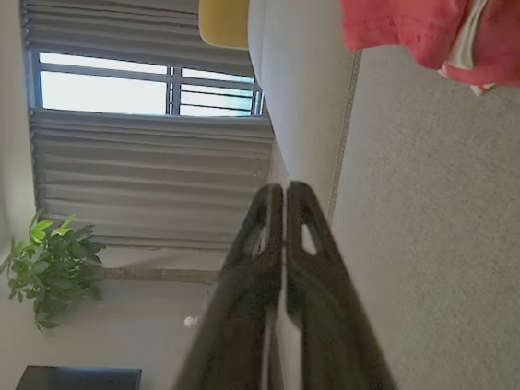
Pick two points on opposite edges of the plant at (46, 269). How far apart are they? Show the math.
Physical span: about 67.2 cm
Edges: (10, 292), (91, 242)
Span in pixels = sqrt((91 - 10)^2 + (292 - 242)^2) = 95 px
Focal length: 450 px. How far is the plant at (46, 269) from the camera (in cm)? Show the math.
Distance from the camera = focal length * physical span / span in pixels = 450 * 67.2 / 95 = 318.3 cm
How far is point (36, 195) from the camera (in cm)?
398.7
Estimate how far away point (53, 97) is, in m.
3.842
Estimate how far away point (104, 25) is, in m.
3.543
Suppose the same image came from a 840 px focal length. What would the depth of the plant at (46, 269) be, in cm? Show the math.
Distance from the camera = focal length * physical span / span in pixels = 840 * 67.2 / 95 = 594.2 cm
